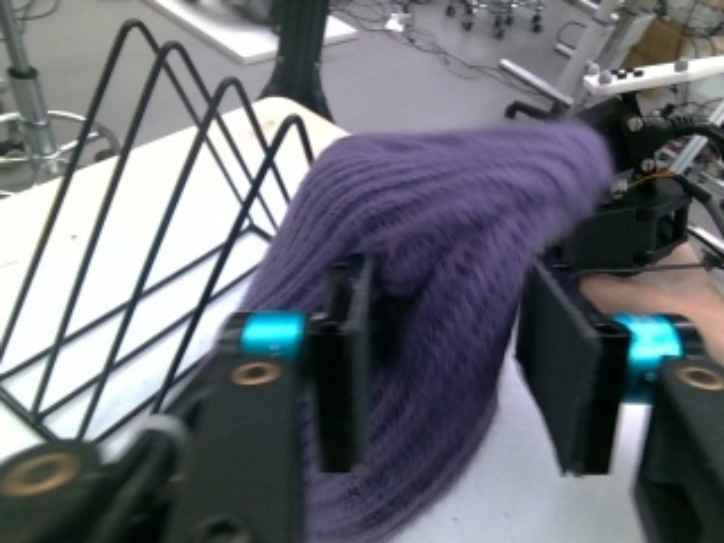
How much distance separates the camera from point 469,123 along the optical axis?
2054 millimetres

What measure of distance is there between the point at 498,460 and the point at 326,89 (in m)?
1.878

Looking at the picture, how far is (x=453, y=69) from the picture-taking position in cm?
240.9

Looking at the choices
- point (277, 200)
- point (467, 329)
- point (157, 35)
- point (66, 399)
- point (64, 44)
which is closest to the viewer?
point (467, 329)

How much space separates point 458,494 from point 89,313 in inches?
9.87

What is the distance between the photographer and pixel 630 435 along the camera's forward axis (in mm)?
337

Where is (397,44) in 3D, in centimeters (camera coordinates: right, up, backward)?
(17.9, 114.4, -245.5)

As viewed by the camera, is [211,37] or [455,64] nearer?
[211,37]

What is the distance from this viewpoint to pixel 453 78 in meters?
2.340

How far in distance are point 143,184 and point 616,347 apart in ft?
1.411

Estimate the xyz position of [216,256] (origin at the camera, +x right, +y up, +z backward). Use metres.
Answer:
(-0.107, 0.011, -0.372)

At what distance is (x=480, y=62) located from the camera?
254.8cm

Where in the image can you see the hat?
(431, 204)

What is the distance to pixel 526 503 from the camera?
290mm

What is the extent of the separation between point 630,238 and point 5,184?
133.5 centimetres

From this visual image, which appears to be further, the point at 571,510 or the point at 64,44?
the point at 64,44

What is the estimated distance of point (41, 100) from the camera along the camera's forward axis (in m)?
1.056

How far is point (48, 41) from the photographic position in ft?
5.586
